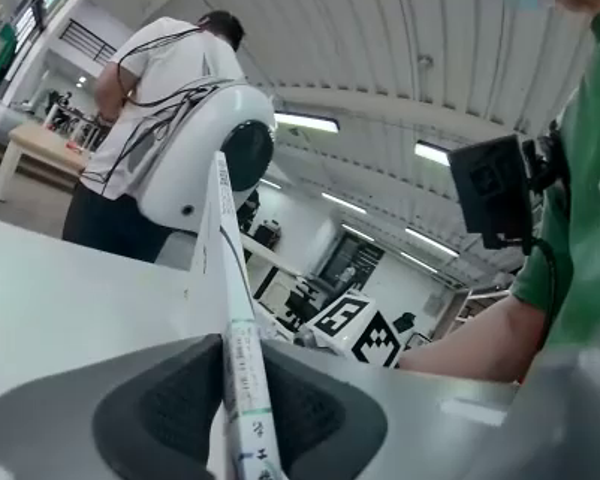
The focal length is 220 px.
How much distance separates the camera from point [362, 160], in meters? 3.96 m
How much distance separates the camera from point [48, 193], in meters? 1.45 m
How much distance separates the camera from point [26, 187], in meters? 1.18 m
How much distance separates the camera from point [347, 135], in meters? 3.42 m
